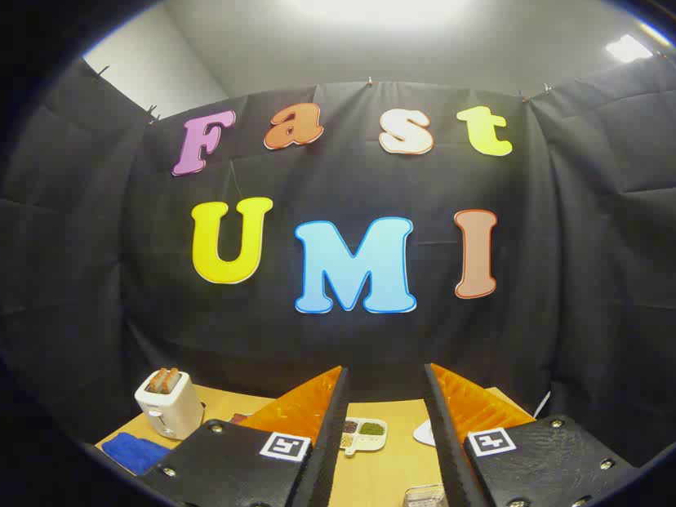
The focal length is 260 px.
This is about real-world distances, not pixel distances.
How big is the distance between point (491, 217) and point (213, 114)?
3.503ft

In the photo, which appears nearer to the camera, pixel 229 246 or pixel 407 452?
pixel 407 452

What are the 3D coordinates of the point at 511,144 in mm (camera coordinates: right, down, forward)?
(586, -455, 697)

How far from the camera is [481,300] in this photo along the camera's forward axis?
0.675 m

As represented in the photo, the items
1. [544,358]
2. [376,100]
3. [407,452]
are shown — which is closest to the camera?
[407,452]

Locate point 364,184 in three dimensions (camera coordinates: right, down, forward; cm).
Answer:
(7.0, -22.4, 71.7)

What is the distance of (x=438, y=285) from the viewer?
0.678m

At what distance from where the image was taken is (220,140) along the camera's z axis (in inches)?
30.03

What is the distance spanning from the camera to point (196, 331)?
2.267ft

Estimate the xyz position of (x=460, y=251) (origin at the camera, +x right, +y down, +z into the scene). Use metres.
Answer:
(0.340, -0.009, 0.683)

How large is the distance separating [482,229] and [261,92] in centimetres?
96.8

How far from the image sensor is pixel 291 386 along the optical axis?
0.674 m

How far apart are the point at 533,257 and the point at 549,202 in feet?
0.736

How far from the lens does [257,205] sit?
72.6 centimetres

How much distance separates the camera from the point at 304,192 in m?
0.723

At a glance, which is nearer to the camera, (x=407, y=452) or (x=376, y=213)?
(x=407, y=452)

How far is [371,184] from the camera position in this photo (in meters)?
0.715

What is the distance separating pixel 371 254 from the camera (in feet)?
2.268

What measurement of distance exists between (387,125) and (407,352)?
0.798 meters

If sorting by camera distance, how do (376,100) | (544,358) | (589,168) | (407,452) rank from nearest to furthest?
(407,452) < (589,168) < (544,358) < (376,100)

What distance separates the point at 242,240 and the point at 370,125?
0.562 metres

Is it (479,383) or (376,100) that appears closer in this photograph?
(479,383)

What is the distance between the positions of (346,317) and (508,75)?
176.1cm
